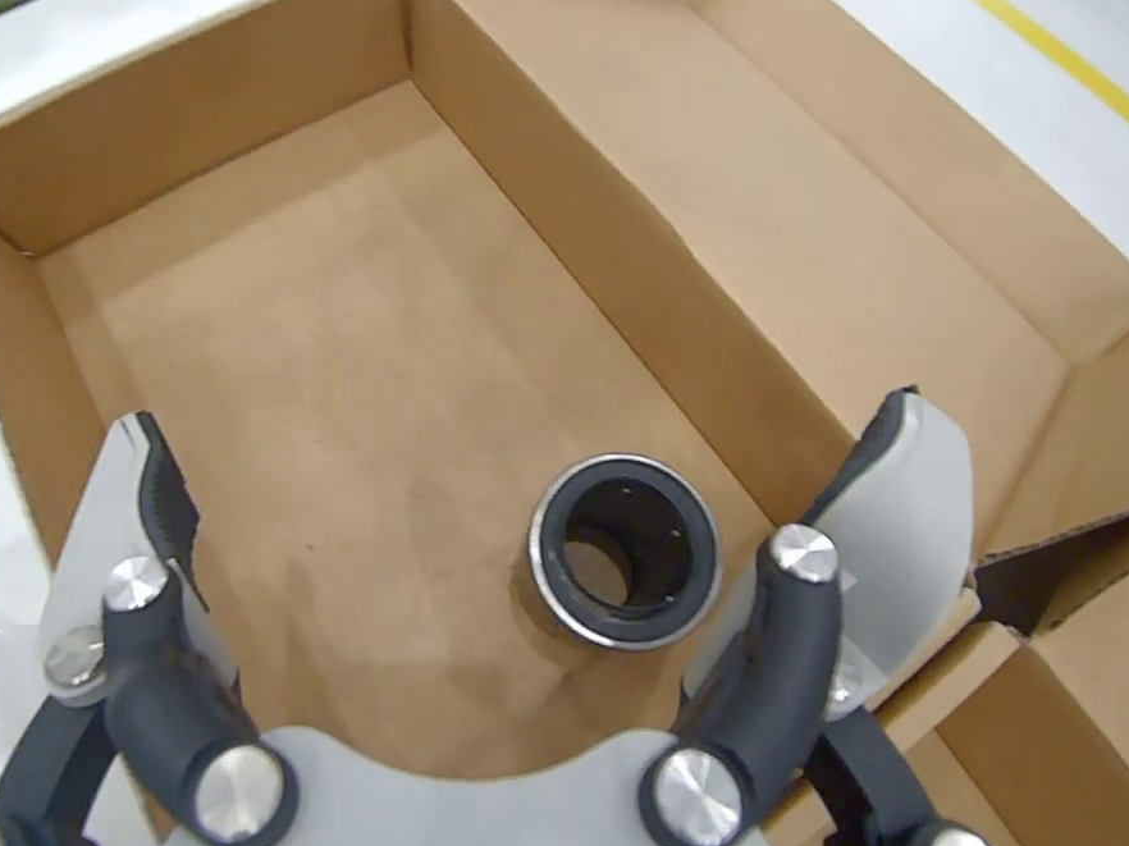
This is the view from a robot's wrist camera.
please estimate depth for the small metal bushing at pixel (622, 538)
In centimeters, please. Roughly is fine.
20 cm
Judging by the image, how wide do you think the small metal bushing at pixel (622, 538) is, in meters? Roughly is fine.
0.05 m
